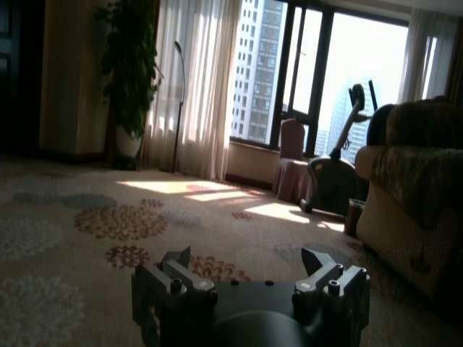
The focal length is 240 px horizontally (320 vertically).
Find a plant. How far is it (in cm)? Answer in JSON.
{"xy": [129, 54], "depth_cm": 279.7}
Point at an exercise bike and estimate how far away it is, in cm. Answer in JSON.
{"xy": [336, 183], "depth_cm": 289.3}
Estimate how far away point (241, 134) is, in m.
3.827
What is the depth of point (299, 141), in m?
3.605
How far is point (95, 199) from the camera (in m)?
1.837
